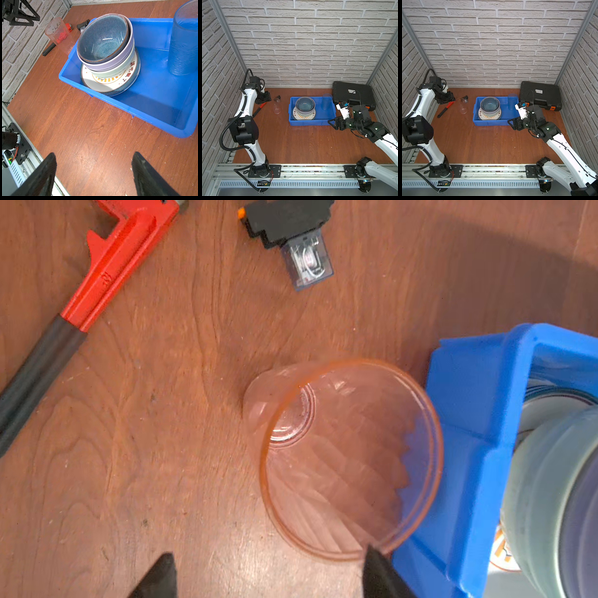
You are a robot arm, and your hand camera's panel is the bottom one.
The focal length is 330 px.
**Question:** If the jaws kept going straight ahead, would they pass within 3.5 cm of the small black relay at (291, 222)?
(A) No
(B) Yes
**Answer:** (A)

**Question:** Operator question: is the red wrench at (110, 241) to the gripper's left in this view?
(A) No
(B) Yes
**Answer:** (B)

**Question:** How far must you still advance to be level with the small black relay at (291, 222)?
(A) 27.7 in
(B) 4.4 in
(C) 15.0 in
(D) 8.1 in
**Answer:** (D)

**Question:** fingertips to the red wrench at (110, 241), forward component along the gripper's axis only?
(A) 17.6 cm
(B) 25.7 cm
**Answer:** (A)

